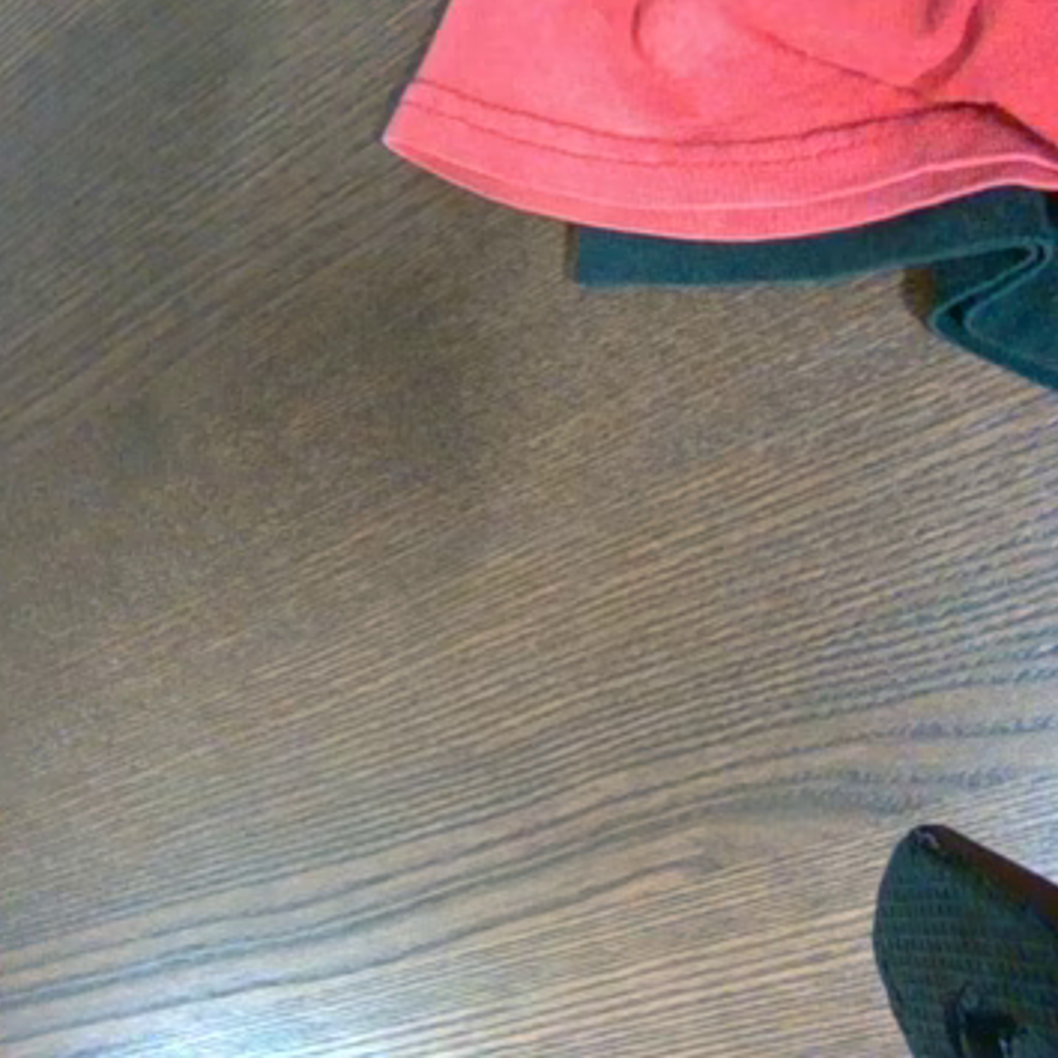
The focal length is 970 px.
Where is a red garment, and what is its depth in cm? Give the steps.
Position in the image: (605, 106)
Opposite edges: (416, 83), (1049, 146)
Span in the image = √((1049 - 416)² + (146 - 83)²) = 636 px
Physical span ≈ 13.5 cm
Distance from the camera = focal length · physical span / span in the image = 970 · 13.5 / 636 = 20.6 cm
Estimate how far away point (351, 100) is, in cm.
24.8
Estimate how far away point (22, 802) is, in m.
0.297
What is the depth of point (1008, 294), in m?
0.190
